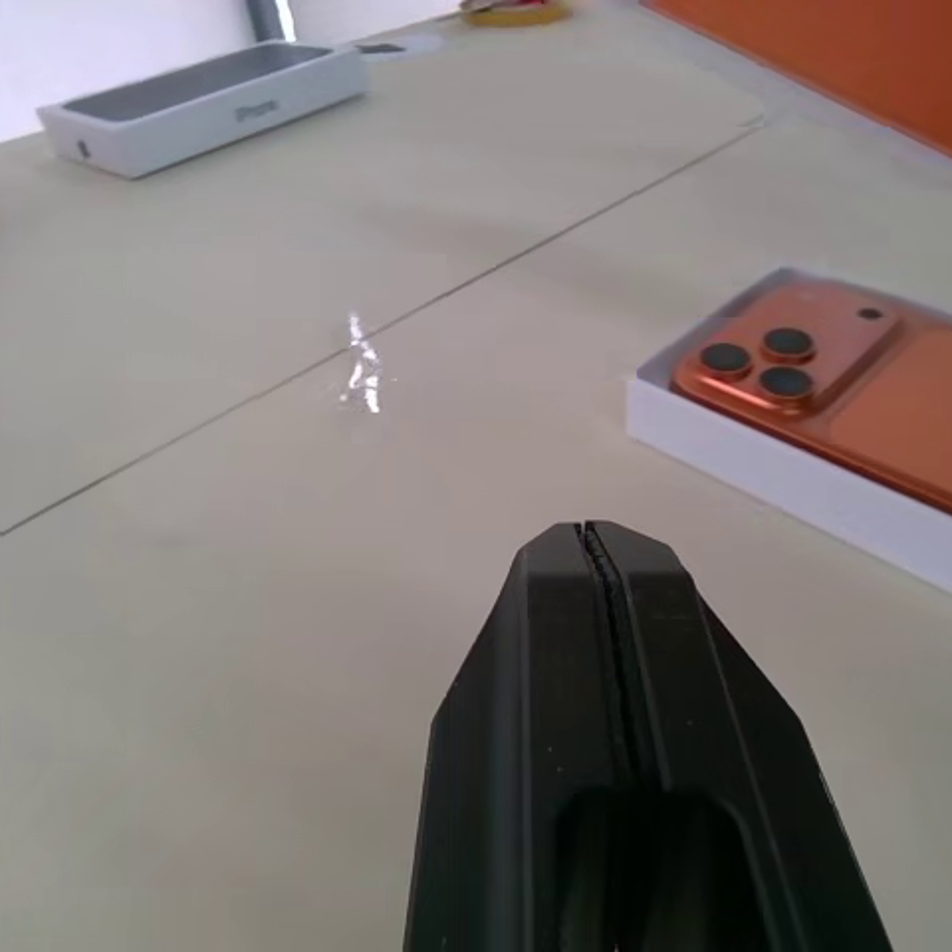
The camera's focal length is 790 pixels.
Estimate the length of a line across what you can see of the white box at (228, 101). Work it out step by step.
Real size ≈ 20.3 cm
Edges: (56, 152), (362, 62)
Size in pixels = √((362 - 56)² + (152 - 62)²) = 319 px
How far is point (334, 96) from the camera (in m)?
0.514
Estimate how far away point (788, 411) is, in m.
0.205
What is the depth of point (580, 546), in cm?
8.5
